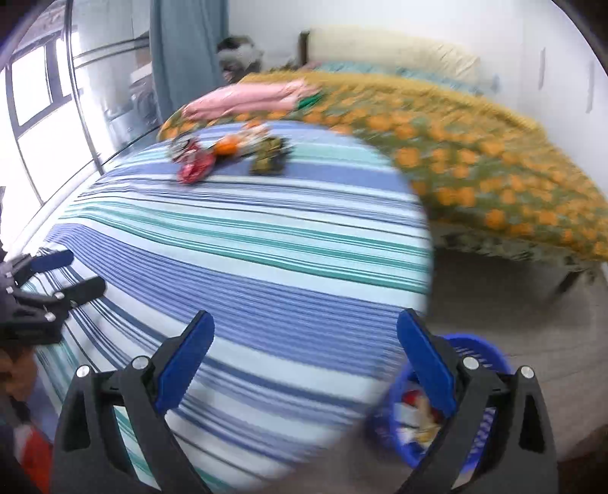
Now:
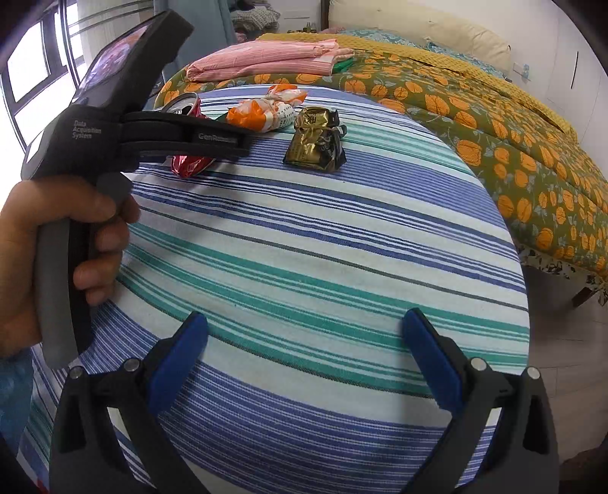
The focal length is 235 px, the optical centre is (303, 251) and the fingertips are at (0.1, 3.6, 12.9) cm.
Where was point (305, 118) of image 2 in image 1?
[264, 144]
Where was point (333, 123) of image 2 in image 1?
[282, 146]
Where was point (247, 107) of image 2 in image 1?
[227, 140]
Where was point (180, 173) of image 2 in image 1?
[185, 180]
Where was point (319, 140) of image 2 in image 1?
[270, 157]
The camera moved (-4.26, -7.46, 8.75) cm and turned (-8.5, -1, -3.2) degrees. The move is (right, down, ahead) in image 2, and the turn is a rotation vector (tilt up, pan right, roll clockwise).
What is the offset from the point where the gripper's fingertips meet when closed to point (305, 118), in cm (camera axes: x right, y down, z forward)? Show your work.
Match in image 1: (264, 144)
Lens distortion: too large to triangulate
Depth: about 18.9 cm
Right of the camera: about 0.2 cm
Down from the camera: about -12.1 cm
Offset = (right, down, depth) - fingertips = (0.2, -12.1, 18.9) - (0.1, 3.6, 12.9) = (0.1, -15.7, 6.0) cm
Between the fingers? no
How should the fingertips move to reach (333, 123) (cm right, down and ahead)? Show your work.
Match in image 1: (282, 146)
Lens distortion: too large to triangulate
Depth: about 18.7 cm
Right of the camera: about 2.7 cm
Down from the camera: about -11.5 cm
Offset = (right, down, depth) - fingertips = (2.7, -11.5, 18.7) - (0.1, 3.6, 12.9) = (2.6, -15.1, 5.8) cm
Between the fingers? no
